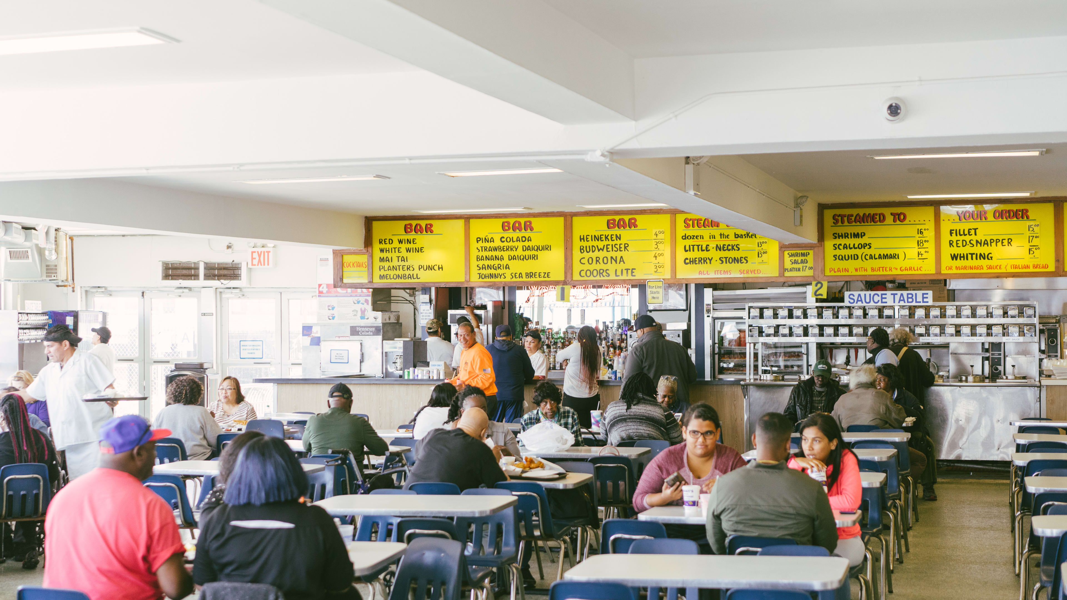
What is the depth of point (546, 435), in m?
6.598
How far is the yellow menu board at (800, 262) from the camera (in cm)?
1022.7
